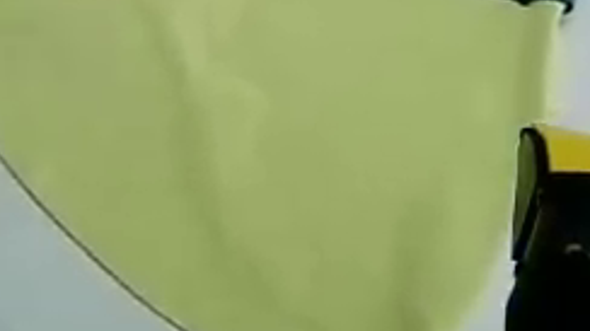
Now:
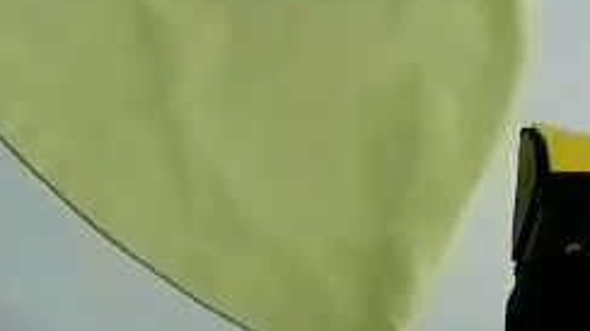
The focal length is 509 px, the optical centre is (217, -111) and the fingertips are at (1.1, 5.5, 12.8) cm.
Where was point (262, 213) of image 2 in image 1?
[288, 281]
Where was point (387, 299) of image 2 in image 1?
out of view
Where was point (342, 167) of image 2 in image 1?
[367, 243]
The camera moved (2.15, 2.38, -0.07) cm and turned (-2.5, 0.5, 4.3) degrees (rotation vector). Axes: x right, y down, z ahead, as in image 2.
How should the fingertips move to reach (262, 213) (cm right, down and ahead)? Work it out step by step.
Same point in image 1: (288, 281)
Lens distortion: too large to triangulate
Depth by eye ≈ 16.4 cm
Right of the camera ≈ 1.7 cm
Down from the camera ≈ 12.3 cm
From the fingertips = (right, down, depth) − fingertips = (1.7, 12.3, 16.4) − (1.1, 5.5, 12.8) = (0.6, 6.8, 3.6) cm
Between the fingers? no
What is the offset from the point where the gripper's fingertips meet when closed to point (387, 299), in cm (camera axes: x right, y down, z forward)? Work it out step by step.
Same point in image 1: out of view, so can't triangulate
Depth by eye ≈ 12.7 cm
Right of the camera ≈ 5.9 cm
Down from the camera ≈ 14.3 cm
From the fingertips = (right, down, depth) − fingertips = (5.9, 14.3, 12.7) − (1.1, 5.5, 12.8) = (4.8, 8.8, -0.1) cm
Between the fingers? no
